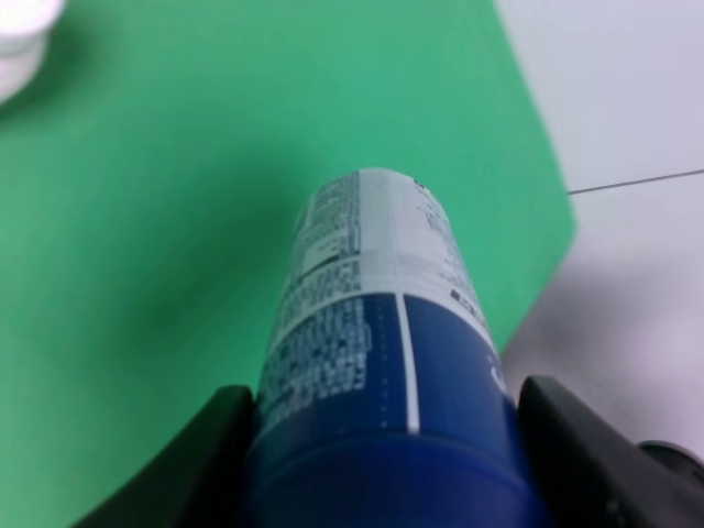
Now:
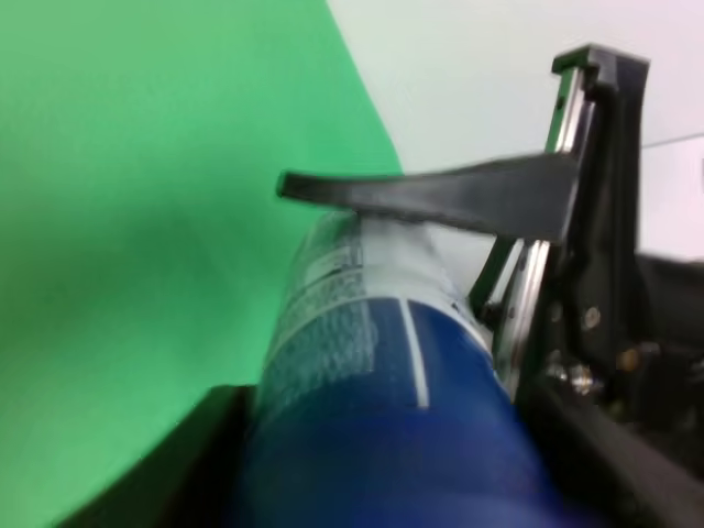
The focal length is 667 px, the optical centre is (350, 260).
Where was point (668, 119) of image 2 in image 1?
out of view
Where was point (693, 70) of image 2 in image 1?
out of view
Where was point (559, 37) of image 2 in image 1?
out of view
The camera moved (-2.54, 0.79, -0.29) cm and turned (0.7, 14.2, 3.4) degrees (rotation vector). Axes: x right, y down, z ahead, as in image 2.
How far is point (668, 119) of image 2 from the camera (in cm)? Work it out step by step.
Same point in image 1: out of view, so can't triangulate
Depth ≈ 55.3 cm
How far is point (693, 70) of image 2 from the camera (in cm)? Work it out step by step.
Same point in image 1: out of view, so can't triangulate
Depth ≈ 52.4 cm
